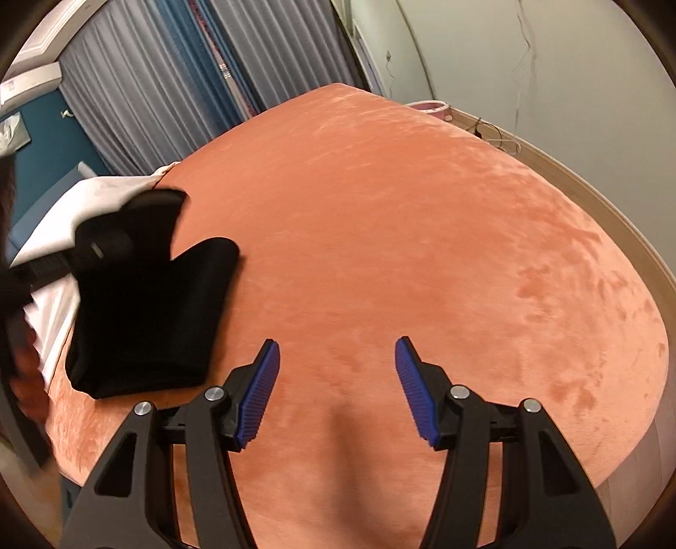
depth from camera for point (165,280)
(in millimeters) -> Point (165,280) sits about 249 millimeters away.
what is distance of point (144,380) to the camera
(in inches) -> Depth: 7.6 inches.
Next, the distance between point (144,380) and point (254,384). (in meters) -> About 0.208 meters.
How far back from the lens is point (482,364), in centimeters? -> I'd estimate 13.1 centimeters.
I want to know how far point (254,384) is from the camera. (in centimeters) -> About 8.3 centimeters from the camera.
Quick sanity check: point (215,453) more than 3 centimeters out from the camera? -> yes
